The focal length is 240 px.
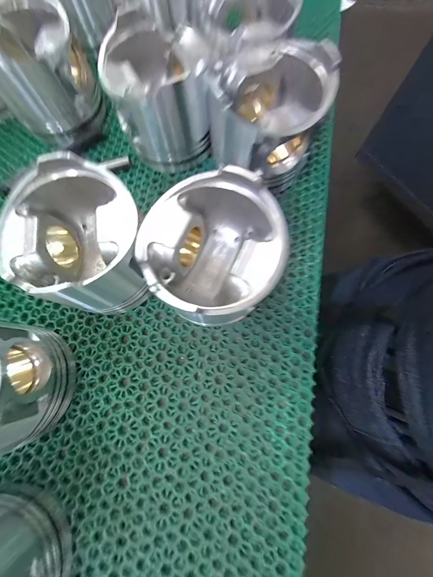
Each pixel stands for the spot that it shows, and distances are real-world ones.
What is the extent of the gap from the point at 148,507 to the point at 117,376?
116 mm

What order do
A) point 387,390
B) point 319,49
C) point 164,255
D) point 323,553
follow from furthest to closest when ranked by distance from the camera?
1. point 323,553
2. point 387,390
3. point 319,49
4. point 164,255

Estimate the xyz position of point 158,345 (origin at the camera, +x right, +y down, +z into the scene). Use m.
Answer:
(-0.060, 0.060, 0.244)

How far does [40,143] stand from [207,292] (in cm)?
31.4

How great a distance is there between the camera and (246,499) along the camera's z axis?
8.16 inches

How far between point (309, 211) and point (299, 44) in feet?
0.500

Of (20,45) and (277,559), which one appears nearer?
(277,559)

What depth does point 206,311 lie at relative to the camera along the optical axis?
0.530ft

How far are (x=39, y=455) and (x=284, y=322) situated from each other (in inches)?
10.46

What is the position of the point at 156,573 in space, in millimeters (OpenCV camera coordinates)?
(-50, 236, 195)

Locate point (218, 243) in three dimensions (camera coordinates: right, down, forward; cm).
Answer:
(0.2, -4.5, 23.7)

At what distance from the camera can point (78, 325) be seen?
25.2 cm

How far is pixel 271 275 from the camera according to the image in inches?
6.71

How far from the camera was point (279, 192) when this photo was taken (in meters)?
0.285

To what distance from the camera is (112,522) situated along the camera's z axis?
8.02 inches

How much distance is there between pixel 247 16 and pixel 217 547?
1.775ft

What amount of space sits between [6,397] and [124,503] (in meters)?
0.140

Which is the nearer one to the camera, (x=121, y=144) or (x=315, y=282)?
(x=315, y=282)

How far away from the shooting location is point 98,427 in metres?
0.225

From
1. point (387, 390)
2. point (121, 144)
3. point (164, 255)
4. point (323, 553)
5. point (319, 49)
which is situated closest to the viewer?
point (164, 255)

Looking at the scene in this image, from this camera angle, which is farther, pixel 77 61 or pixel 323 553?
pixel 323 553

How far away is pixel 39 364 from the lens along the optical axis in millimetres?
203

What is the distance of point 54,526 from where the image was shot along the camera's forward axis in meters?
0.195
